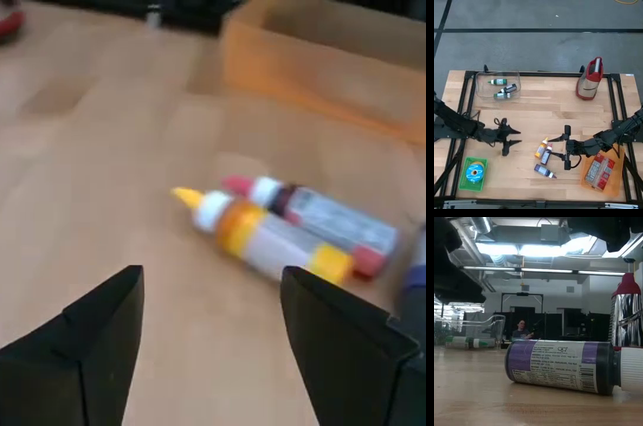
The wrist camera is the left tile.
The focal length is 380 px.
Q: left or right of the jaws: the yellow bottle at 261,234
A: right
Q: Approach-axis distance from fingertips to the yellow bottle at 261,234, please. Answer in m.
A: 0.118 m
